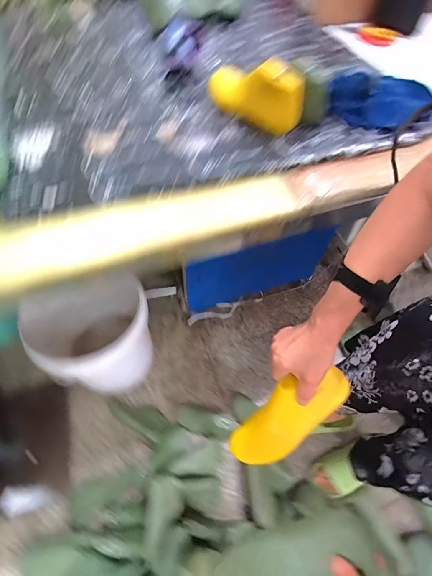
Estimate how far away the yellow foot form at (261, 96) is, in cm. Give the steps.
Edges: (208, 92), (305, 92)
Physical size: about 18.6 cm
Size in the image = 305 - 208 = 97 px
Focal length: about 310 px
Distance = focal length * physical size / size in the image = 310 * 18.6 / 97 = 59.4 cm
